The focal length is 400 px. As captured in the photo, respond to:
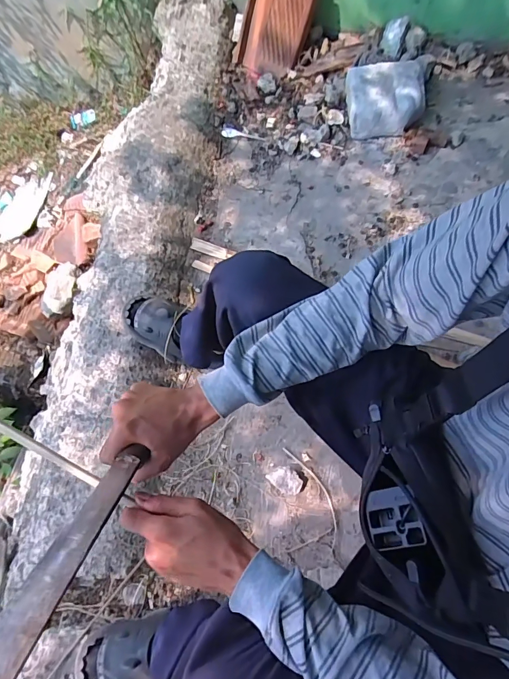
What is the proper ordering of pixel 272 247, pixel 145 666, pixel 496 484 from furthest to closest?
1. pixel 272 247
2. pixel 145 666
3. pixel 496 484

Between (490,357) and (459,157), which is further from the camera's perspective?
(459,157)

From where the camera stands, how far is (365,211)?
123.4cm

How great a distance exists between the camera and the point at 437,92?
4.550ft

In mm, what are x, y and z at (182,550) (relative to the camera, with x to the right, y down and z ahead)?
(-69, 205, 373)

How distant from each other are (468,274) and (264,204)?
99.9 centimetres

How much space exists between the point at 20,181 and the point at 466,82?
1.951 metres

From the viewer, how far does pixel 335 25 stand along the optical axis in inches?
60.75

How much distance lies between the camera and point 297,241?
120.1 centimetres

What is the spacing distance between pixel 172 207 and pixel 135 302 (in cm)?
36.4

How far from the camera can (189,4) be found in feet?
4.780

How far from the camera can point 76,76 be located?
6.476ft

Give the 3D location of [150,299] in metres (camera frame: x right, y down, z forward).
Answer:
(-0.264, -0.099, 1.033)

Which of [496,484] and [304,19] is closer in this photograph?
[496,484]

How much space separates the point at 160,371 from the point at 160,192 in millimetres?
541

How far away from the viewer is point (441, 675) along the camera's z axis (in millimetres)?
343

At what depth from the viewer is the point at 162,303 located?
0.997 metres

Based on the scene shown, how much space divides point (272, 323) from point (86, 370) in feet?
2.154

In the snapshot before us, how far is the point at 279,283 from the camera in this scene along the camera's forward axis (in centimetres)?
52.0

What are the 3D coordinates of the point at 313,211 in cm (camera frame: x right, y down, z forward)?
(18.2, -38.4, 124.5)

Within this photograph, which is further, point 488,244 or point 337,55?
point 337,55

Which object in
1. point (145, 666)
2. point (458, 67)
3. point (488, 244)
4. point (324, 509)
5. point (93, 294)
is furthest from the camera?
point (458, 67)

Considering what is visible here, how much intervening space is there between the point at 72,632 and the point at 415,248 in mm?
936
